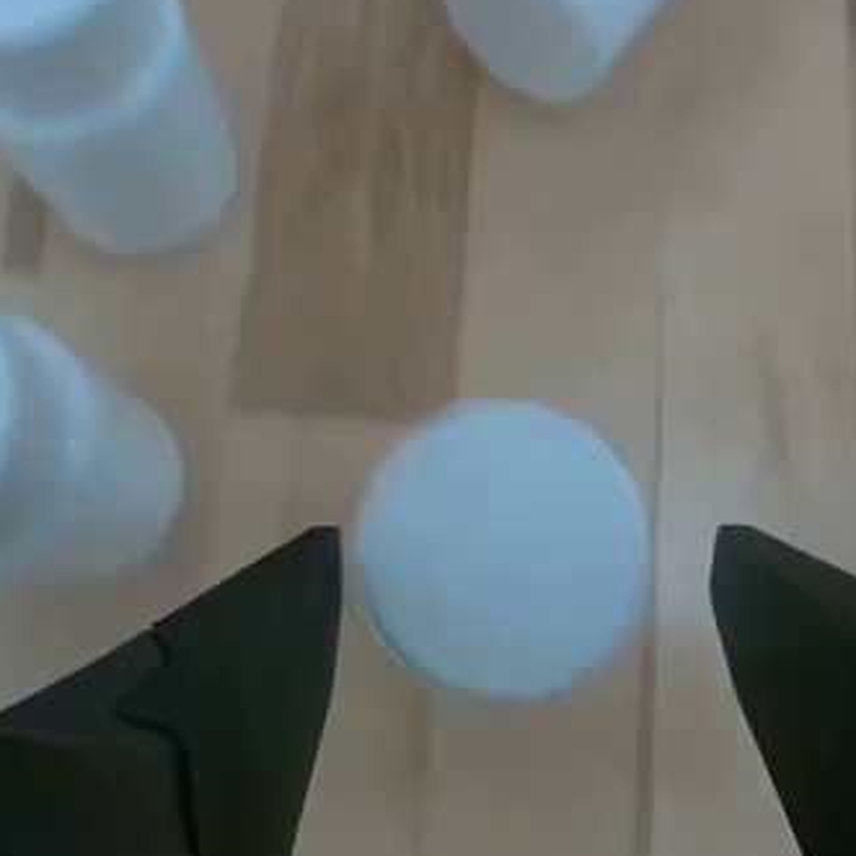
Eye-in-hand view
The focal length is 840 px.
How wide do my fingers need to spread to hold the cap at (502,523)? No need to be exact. around 4 cm
